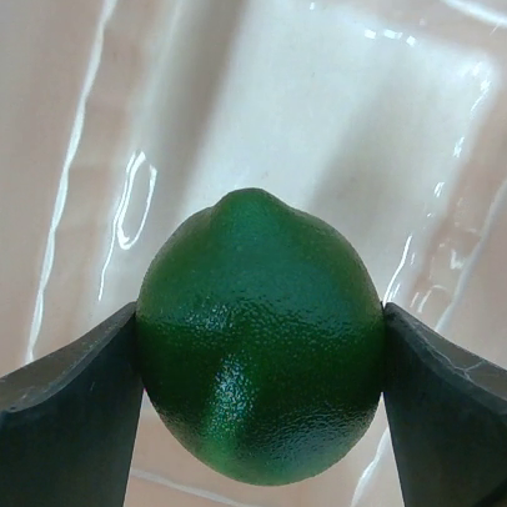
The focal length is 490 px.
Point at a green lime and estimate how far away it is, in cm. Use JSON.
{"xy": [260, 317], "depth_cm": 11.0}
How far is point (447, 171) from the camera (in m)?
0.243
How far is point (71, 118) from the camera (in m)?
0.243
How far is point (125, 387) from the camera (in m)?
0.119
